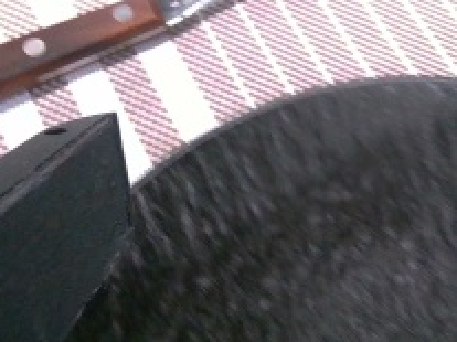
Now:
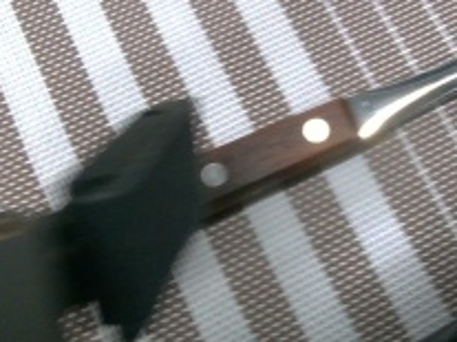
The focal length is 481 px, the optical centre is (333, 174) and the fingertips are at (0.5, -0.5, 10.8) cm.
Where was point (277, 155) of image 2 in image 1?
[89, 33]
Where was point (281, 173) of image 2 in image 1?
[92, 47]
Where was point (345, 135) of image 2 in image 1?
[147, 16]
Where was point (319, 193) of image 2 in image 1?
[133, 70]
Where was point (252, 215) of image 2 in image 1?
[73, 87]
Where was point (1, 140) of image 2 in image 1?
out of view
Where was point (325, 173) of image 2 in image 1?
[140, 55]
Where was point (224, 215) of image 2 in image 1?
[48, 87]
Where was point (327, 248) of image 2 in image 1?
[135, 111]
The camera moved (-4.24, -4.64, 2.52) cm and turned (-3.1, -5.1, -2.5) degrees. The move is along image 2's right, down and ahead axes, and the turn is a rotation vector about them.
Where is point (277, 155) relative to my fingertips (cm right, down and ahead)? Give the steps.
In image 1: (89, 33)
Lens distortion: small
With the camera's turn undone = (89, 33) rotated by (3.1, 5.1, 2.5) degrees = (144, 1)
Shift in y = 1 − 155 = -154 px
Pixels from centre = 1 − 174 = -173 px
Depth = (focal length × move down − pixels from centre × move ahead) / shift = (481 × (-4.64) − (-173) × 2.52) / (-154) = (-2231.84 − (-435.96)) / (-154) = -1795.88 / (-154) = 11.7 cm
Right of the camera = (x − centre x) × depth / focal length = (277 − 333) × 11.7 / 481 = -1.4 cm
Down from the camera = (y − centre y) × depth / focal length = (155 − 174) × 11.7 / 481 = -0.5 cm
Offset = (right, down, depth) − fingertips = (-1.4, -0.5, 11.7) − (0.5, -0.5, 10.8) = (-1.9, 0.0, 0.9) cm
Between the fingers? maybe
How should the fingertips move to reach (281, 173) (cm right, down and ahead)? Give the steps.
In image 1: (92, 47)
Lens distortion: small
With the camera's turn undone = (92, 47) rotated by (3.1, 5.1, 2.5) degrees = (146, 15)
Shift in y = 15 − 173 = -158 px
Pixels from centre = 15 − 174 = -159 px
Depth = (focal length × move down − pixels from centre × move ahead) / shift = (481 × (-4.64) − (-159) × 2.52) / (-158) = (-2231.84 − (-400.68)) / (-158) = -1831.16 / (-158) = 11.6 cm
Right of the camera = (x − centre x) × depth / focal length = (281 − 333) × 11.6 / 481 = -1.3 cm
Down from the camera = (y − centre y) × depth / focal length = (173 − 174) × 11.6 / 481 = 0.0 cm
Offset = (right, down, depth) − fingertips = (-1.3, 0.0, 11.6) − (0.5, -0.5, 10.8) = (-1.8, 0.5, 0.8) cm
Between the fingers? maybe
